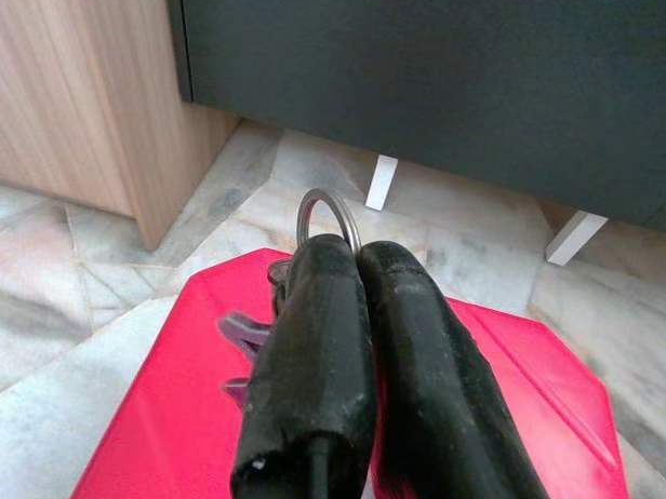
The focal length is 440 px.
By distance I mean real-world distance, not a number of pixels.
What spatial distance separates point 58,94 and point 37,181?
242 mm

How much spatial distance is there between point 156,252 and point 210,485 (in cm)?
67.6

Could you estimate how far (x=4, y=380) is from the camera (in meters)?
0.63

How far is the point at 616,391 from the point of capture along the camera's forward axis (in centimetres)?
77.8

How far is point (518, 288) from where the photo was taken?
0.88 meters

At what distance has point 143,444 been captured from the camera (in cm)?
20.1

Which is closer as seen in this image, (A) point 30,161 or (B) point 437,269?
(A) point 30,161

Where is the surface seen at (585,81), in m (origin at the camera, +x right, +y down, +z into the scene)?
(0.318, -0.212, 0.549)

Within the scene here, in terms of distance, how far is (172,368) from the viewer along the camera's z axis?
0.23 metres

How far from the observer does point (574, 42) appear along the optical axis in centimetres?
51.8

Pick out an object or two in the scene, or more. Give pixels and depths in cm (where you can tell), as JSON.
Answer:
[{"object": "keys", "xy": [250, 328]}, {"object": "red stool", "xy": [167, 420], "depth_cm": 20.9}]

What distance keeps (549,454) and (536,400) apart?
2.9 centimetres

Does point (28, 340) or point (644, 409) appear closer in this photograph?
point (28, 340)

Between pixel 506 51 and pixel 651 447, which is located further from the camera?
pixel 651 447

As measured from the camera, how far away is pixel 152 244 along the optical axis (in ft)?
2.60

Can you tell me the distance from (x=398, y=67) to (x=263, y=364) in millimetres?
605

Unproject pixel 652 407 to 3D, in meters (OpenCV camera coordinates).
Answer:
(0.556, 0.276, 0.770)

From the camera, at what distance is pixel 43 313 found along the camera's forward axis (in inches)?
27.67
